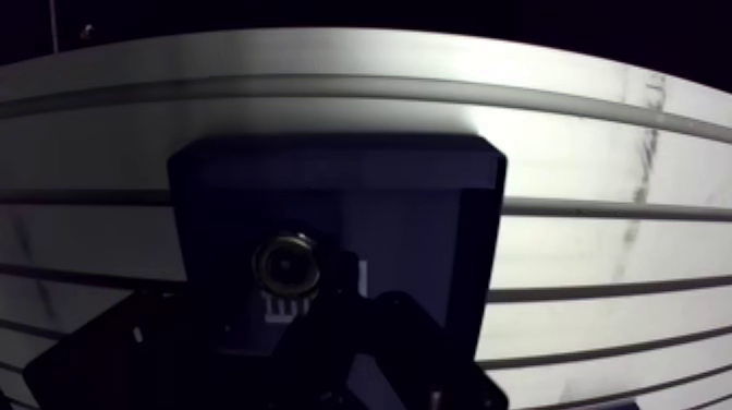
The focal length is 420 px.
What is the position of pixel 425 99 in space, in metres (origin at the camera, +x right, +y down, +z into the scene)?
(0.026, -0.048, 0.167)

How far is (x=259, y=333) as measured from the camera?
203 millimetres

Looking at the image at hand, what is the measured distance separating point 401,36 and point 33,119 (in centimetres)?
18.5

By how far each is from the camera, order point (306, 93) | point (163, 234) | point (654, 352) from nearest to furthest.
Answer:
point (306, 93) → point (163, 234) → point (654, 352)

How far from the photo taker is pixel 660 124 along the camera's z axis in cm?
17.2

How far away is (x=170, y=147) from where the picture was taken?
0.561 feet

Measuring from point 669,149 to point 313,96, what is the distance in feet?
0.60

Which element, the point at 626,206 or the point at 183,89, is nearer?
the point at 183,89

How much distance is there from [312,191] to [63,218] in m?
0.14

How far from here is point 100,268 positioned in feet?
0.64

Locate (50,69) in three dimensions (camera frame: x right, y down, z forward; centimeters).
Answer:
(-15.1, -7.1, 15.2)

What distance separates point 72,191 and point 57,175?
0.01 m

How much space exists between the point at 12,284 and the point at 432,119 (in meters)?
0.28

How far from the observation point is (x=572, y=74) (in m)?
0.16

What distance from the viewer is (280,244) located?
0.17 m

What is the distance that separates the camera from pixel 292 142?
15.8 cm

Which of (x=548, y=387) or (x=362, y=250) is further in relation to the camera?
(x=548, y=387)

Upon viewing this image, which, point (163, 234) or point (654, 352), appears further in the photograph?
point (654, 352)

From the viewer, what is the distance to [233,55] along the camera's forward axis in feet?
0.51

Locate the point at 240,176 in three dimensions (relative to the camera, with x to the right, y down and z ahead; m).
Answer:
(-0.044, -0.015, 0.146)

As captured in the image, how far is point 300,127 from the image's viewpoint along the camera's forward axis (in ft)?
0.56

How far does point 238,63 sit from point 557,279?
0.611ft

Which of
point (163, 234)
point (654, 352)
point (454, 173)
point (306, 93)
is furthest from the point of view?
point (654, 352)
